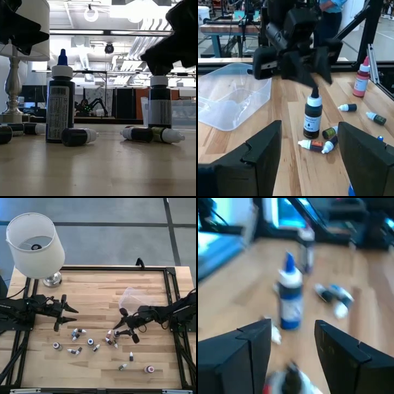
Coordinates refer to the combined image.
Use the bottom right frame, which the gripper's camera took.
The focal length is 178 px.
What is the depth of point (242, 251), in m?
0.537
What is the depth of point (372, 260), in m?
0.456
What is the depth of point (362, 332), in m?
0.264
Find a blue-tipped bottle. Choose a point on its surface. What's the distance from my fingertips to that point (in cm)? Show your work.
Where the fingertips would meet: pixel (295, 326), depth ≈ 10.9 cm
Blue-tipped bottle: pixel (290, 299), depth ≈ 23.6 cm
Ahead = object depth − fingertip depth = 23.6 − 10.9 = 12.7 cm
Right of the fingertips ≈ 0.6 cm
Down from the fingertips ≈ -1.5 cm
Distance = √(ahead² + right² + down²) = √(12.7² + 0.6² + (-1.5)²) = 12.8 cm
